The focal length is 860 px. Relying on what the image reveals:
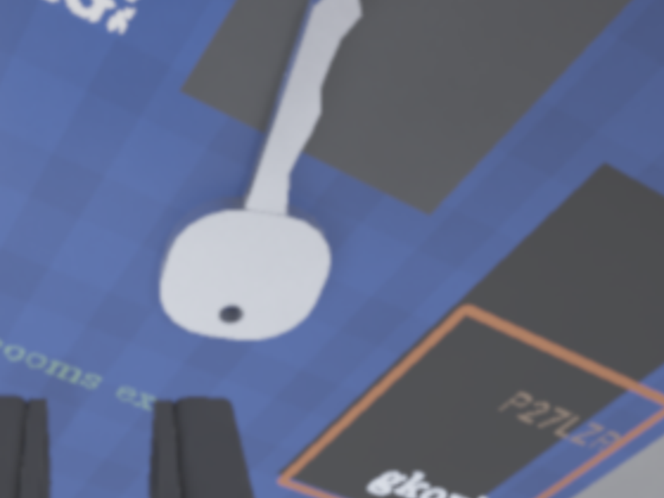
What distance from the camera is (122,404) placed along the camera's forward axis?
144mm

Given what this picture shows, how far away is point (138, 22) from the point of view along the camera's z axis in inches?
4.12

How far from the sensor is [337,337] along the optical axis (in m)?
0.143

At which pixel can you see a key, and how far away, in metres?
(259, 228), 0.123 metres

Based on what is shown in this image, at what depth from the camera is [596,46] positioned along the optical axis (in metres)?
0.121
